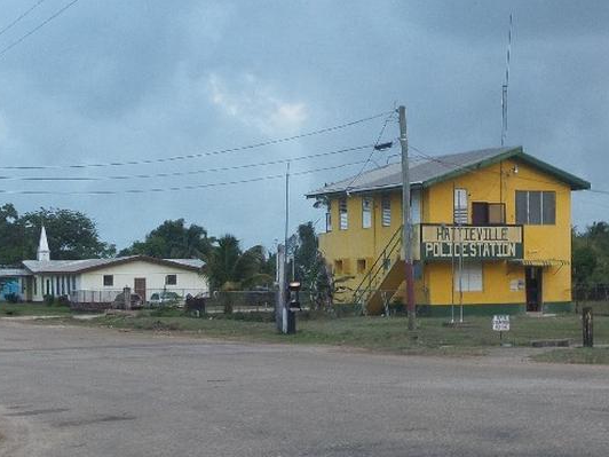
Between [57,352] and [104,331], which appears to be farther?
[104,331]

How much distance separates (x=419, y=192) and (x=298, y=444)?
120ft

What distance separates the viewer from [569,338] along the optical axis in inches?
1237

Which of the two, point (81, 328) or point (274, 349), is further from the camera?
point (81, 328)

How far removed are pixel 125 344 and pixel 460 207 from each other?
791 inches

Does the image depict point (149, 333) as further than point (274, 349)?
Yes

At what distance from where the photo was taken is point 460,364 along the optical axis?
24.2 meters

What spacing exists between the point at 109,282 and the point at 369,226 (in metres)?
30.7

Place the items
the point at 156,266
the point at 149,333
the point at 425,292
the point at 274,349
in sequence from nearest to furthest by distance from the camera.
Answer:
1. the point at 274,349
2. the point at 149,333
3. the point at 425,292
4. the point at 156,266

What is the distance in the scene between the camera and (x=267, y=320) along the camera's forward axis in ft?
148

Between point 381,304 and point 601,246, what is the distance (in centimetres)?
2618

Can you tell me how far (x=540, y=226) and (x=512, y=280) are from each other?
3054 mm

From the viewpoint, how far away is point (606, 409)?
14.7m

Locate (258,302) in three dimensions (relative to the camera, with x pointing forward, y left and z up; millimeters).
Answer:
(61025, 2736, -4392)

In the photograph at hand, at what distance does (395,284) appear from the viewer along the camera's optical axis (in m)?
48.8

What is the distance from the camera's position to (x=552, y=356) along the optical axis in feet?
82.1

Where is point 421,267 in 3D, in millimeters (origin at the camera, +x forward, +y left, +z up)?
(47804, -5431, -1802)

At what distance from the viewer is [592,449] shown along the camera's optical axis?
11181 mm

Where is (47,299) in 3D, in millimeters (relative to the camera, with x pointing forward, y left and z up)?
(79847, 19813, -5472)

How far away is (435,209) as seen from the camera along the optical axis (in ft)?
157

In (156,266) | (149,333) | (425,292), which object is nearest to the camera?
(149,333)

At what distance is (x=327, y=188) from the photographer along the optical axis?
55.3 metres

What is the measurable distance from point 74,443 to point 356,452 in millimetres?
3918
